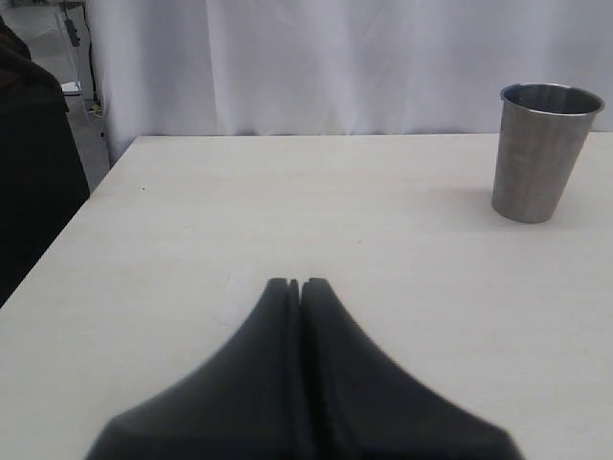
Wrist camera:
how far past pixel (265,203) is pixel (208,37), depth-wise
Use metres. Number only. 0.079
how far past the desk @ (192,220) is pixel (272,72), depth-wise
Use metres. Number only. 0.131
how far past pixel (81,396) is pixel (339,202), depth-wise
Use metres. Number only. 0.204
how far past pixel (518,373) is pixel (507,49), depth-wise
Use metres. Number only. 0.284
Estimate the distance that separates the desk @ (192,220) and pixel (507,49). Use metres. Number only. 0.453
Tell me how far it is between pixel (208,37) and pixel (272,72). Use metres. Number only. 0.091
